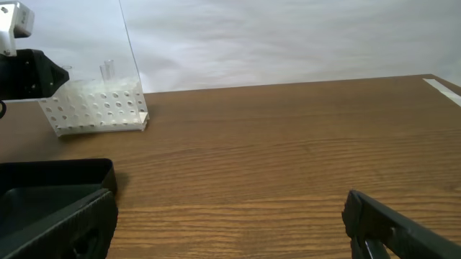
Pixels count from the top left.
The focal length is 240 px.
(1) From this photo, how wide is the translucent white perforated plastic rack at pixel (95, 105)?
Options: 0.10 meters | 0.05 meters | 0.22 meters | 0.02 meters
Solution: 0.10 meters
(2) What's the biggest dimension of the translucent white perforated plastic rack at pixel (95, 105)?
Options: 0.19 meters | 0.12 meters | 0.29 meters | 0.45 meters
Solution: 0.19 meters
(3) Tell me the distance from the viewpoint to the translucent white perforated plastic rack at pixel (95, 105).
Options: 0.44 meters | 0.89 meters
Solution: 0.44 meters
